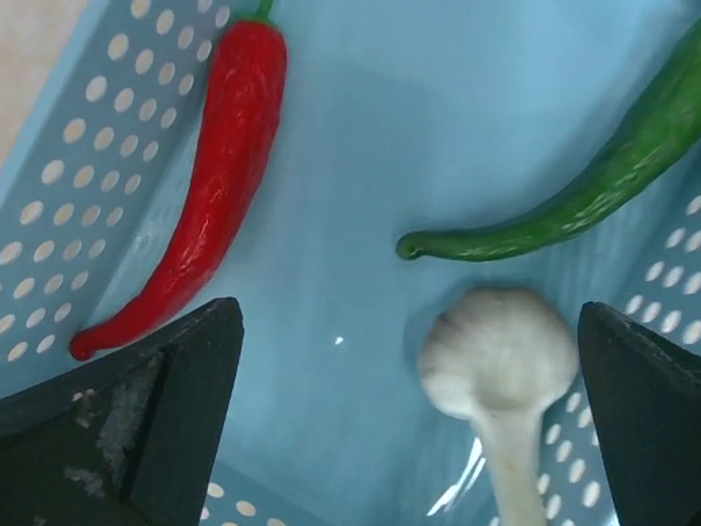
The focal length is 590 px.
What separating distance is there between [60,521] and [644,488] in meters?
0.09

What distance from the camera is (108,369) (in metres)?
0.10

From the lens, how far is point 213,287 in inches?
10.27

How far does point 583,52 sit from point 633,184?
0.06m

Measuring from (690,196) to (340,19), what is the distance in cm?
15.9

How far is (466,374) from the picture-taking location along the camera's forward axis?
228 millimetres

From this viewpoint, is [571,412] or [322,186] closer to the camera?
[571,412]

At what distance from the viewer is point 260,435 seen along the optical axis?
26.2 centimetres

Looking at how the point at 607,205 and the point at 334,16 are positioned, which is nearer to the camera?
the point at 607,205

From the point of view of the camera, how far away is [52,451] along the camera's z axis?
77 millimetres

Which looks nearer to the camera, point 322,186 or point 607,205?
point 607,205

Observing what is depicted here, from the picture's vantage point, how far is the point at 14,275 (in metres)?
0.21

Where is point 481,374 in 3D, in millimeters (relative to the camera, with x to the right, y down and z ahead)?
(51, 43, 226)

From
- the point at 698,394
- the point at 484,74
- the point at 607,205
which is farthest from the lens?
the point at 484,74

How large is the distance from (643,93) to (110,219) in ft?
0.71

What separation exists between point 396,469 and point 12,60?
24.6cm

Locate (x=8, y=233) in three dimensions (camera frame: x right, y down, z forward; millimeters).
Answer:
(-107, -10, 193)

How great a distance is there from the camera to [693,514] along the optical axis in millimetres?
85

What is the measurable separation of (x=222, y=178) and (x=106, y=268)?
73mm

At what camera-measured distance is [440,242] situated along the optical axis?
236 millimetres

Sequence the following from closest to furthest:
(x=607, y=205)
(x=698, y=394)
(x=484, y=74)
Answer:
(x=698, y=394), (x=607, y=205), (x=484, y=74)

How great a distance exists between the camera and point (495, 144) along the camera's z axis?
23.9 cm

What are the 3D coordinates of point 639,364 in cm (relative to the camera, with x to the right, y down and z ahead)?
(5.4, 1.9, 10.5)
